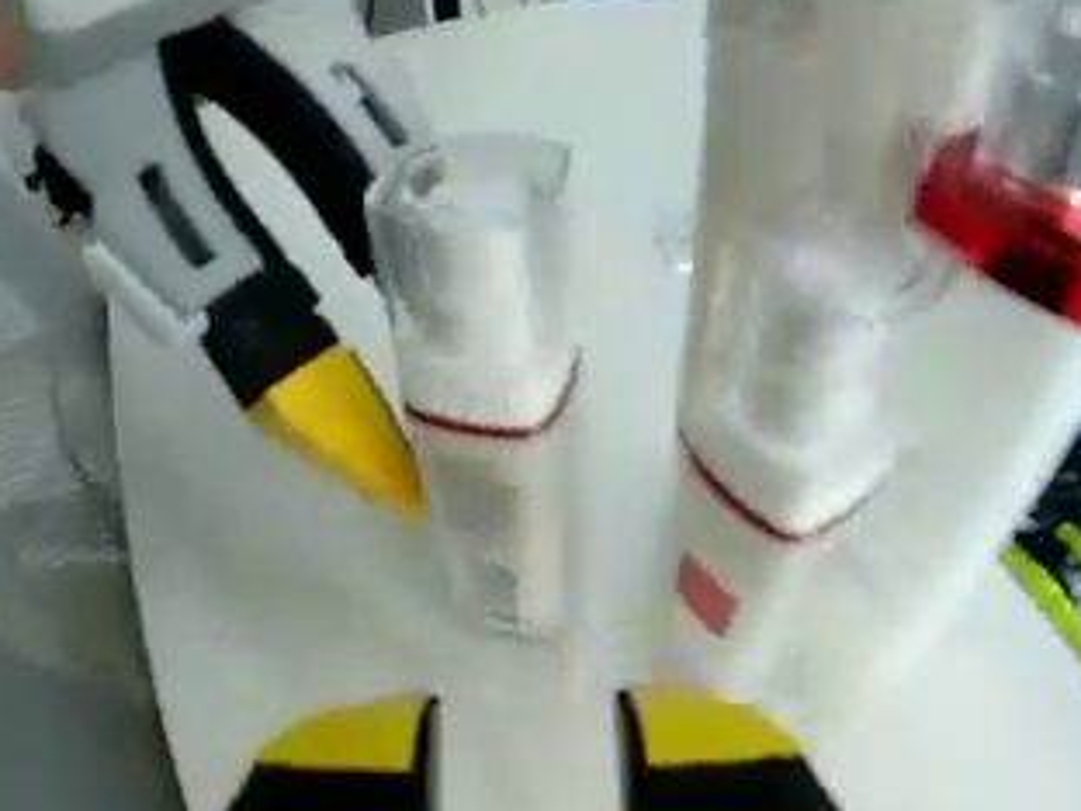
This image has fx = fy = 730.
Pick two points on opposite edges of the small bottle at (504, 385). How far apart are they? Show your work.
True size ≈ 2.9 cm
Opposite edges: (403, 390), (572, 383)
Apparent size = √((572 − 403)² + (390 − 383)²) = 169 px
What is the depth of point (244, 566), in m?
0.195
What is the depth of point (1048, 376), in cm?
8.1
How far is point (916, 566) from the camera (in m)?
0.114
